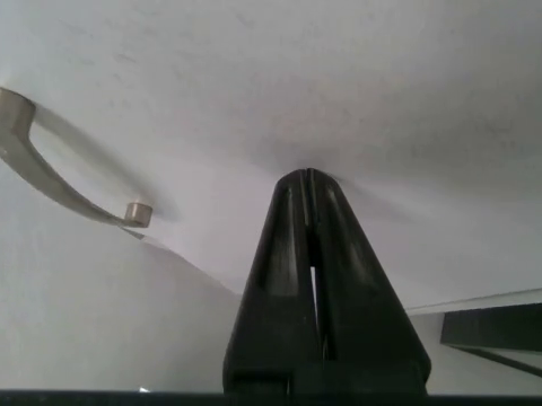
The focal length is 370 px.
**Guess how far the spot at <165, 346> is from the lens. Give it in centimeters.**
Approximately 86 cm.

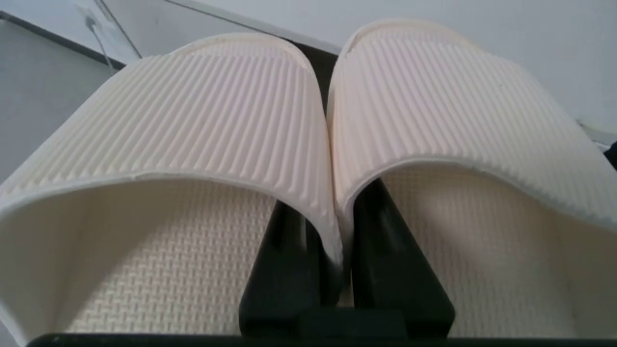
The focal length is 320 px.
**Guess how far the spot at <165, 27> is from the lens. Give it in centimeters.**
Approximately 41 cm.

